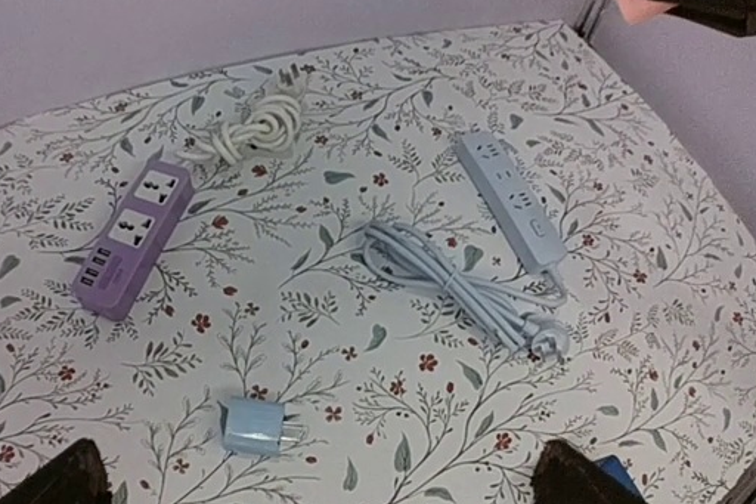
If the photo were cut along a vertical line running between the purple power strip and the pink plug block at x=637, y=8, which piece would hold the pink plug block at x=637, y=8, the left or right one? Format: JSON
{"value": "right"}
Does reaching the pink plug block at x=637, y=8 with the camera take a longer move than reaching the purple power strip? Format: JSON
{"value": "no"}
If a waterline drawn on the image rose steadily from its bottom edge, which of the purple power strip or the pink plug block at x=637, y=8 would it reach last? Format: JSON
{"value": "the pink plug block"}
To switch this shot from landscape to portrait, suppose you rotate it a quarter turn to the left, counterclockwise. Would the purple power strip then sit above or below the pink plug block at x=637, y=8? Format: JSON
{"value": "below"}
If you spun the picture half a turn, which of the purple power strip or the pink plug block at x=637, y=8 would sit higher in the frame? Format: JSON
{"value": "the purple power strip"}
